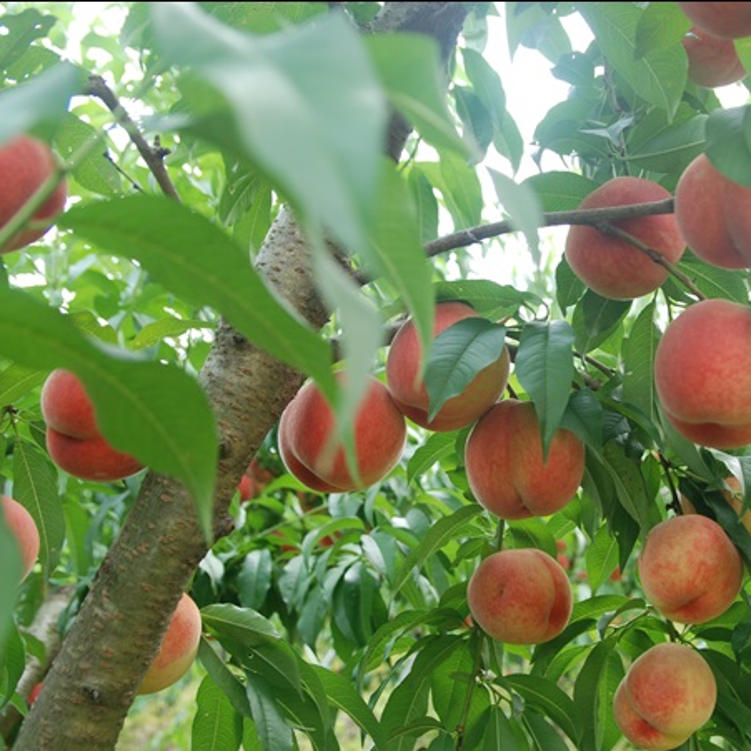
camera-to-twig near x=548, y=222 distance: 911mm.
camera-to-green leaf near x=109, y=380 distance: 672mm.
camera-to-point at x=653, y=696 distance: 1086mm.
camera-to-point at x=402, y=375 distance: 990mm.
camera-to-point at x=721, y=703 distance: 1158mm.
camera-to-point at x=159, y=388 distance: 669mm.
